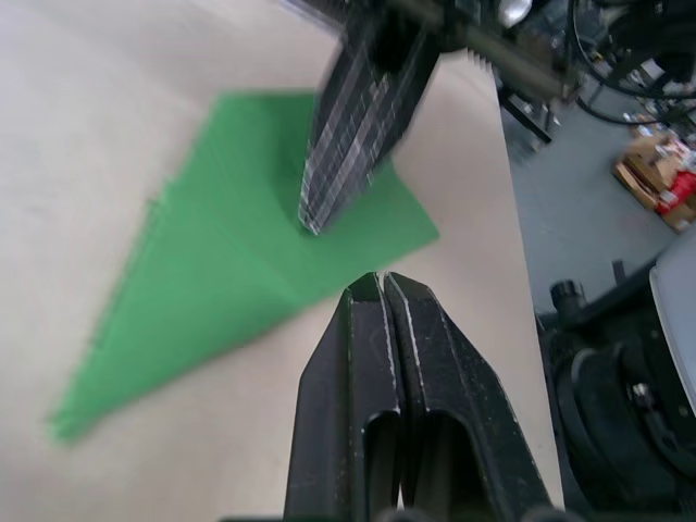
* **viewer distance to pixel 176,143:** 14.1 cm.
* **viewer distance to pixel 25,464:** 8.4 cm.
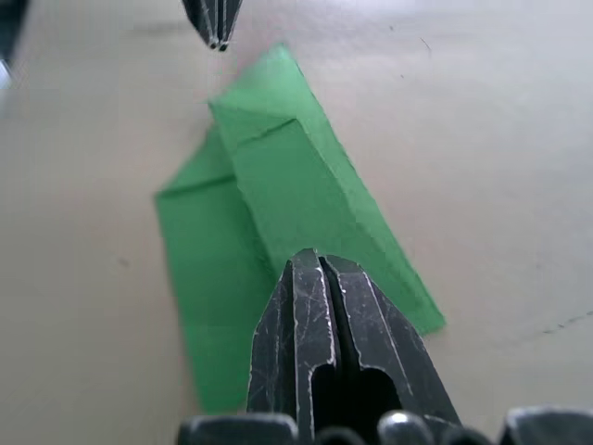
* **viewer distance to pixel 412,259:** 11.6 cm.
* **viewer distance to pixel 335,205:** 12.2 cm.
